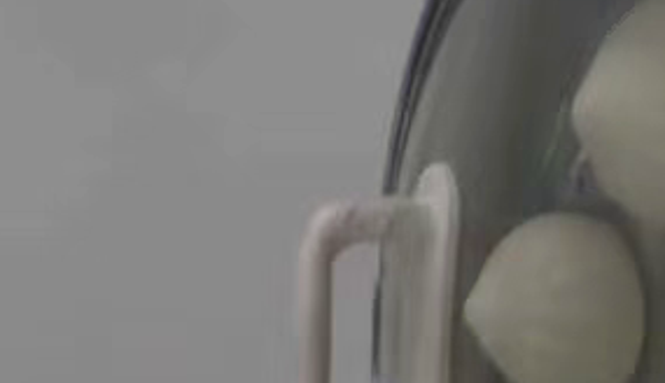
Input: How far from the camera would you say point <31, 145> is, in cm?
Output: Depth: 50.9 cm.
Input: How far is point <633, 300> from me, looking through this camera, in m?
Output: Maybe 0.288 m.
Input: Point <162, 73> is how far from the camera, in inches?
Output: It's 20.8 in away.
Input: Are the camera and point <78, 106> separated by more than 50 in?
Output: No
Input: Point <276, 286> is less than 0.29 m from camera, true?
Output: No
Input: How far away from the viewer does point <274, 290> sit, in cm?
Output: I'd say 54.5 cm.
